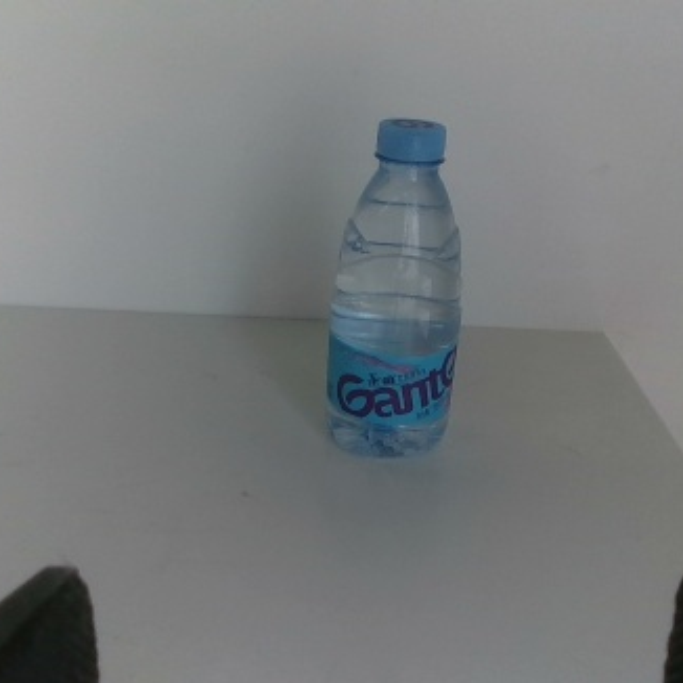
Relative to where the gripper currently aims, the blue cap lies 1.1 inches right and 0.8 inches up.
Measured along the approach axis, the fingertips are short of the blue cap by 14.6 inches.
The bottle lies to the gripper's right.
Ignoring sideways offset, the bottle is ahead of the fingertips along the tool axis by 13.9 inches.
